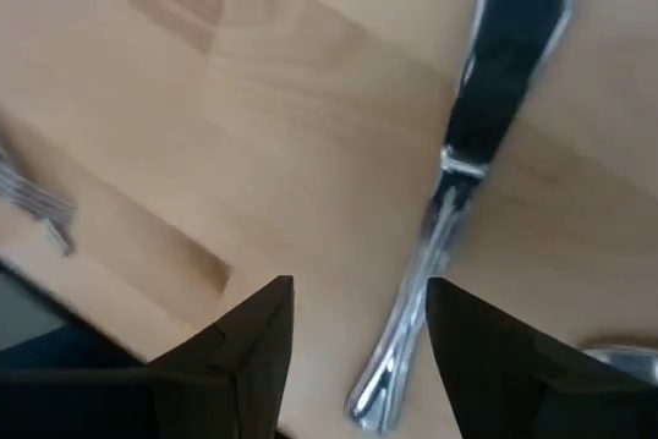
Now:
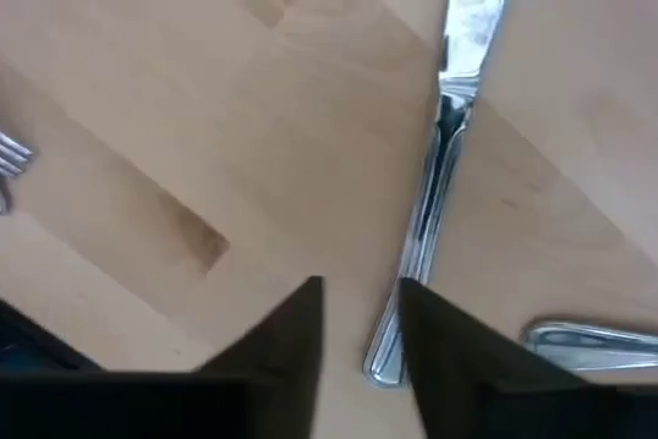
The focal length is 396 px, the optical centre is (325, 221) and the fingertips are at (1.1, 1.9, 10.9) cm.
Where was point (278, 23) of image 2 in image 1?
[212, 46]
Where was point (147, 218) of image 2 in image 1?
[164, 251]
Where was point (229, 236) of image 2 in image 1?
[232, 262]
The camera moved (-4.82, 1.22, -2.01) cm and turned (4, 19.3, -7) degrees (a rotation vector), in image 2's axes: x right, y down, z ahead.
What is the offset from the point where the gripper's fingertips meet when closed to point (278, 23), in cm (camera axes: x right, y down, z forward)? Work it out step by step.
In image 1: (212, 46)
Lens distortion: small
Without the rotation = (212, 46) rotated by (-4, -19.3, 7) degrees = (78, 31)
Disparity in x = 78 − 278 = -200 px
Pixels from centre = 78 − 325 = -247 px
Depth = (focal length × move right − pixels from centre × move ahead) ÷ disparity = (396 × (-4.82) − (-247) × (-2.01)) ÷ (-200) = (-1908.72 − 496.47) ÷ (-200) = -2405.19 ÷ (-200) = 12.0 cm
Right of the camera = (x − centre x) × depth ÷ focal length = (278 − 325) × 12.0 ÷ 396 = -1.4 cm
Down from the camera = (y − centre y) × depth ÷ focal length = (23 − 221) × 12.0 ÷ 396 = -6.0 cm
From the fingertips = (right, down, depth) − fingertips = (-1.4, -6.0, 12.0) − (1.1, 1.9, 10.9) = (-2.5, -7.9, 1.1) cm
Between the fingers? no
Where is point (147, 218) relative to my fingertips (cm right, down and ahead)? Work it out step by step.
In image 1: (164, 251)
Lens distortion: small
Without the rotation = (164, 251) rotated by (-4, -19.3, 7) degrees = (-32, 255)
Disparity in x = -32 − 147 = -179 px
Pixels from centre = -32 − 325 = -357 px
Depth = (focal length × move right − pixels from centre × move ahead) ÷ disparity = (396 × (-4.82) − (-357) × (-2.01)) ÷ (-179) = (-1908.72 − 717.57) ÷ (-179) = -2626.29 ÷ (-179) = 14.7 cm
Right of the camera = (x − centre x) × depth ÷ focal length = (147 − 325) × 14.7 ÷ 396 = -6.6 cm
Down from the camera = (y − centre y) × depth ÷ focal length = (218 − 221) × 14.7 ÷ 396 = -0.1 cm
From the fingertips = (right, down, depth) − fingertips = (-6.6, -0.1, 14.7) − (1.1, 1.9, 10.9) = (-7.7, -2.0, 3.8) cm
Between the fingers? no
